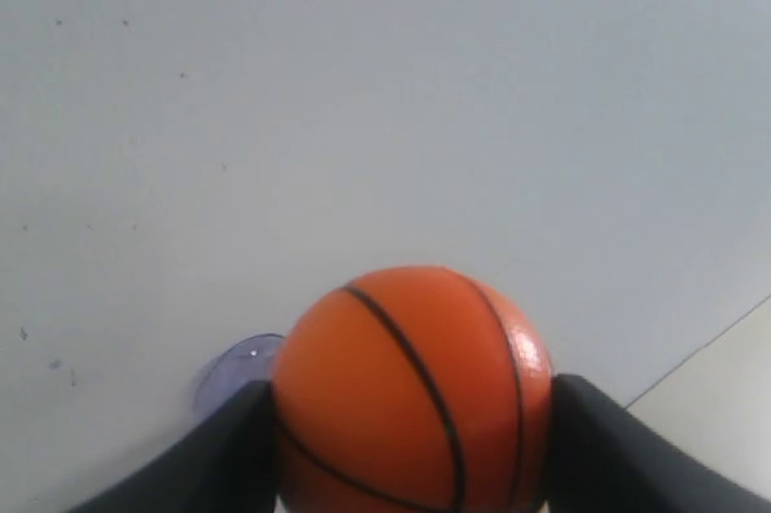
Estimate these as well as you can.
> Suppose the bluish suction cup located at [231, 377] and the orange ball located at [411, 421] traded spots. Would the bluish suction cup located at [231, 377] then be farther from the camera than the orange ball located at [411, 421]?
No.
> Suppose the bluish suction cup located at [231, 377] is slid to the left in the camera's view while the gripper stays still. Relative to the gripper, is the bluish suction cup located at [231, 377] moving away from it or toward it?
Away from it.
> If a scanner bar swept this photo starting at its right side, which would it pass over sooner, the orange ball located at [411, 421] or the bluish suction cup located at [231, 377]?
The orange ball.
> Suppose a depth sensor read the bluish suction cup located at [231, 377] as exactly as far away as the orange ball located at [411, 421], and the reading for the orange ball located at [411, 421] was accurate. Was the reading for the bluish suction cup located at [231, 377] too high or too low?
Too low.
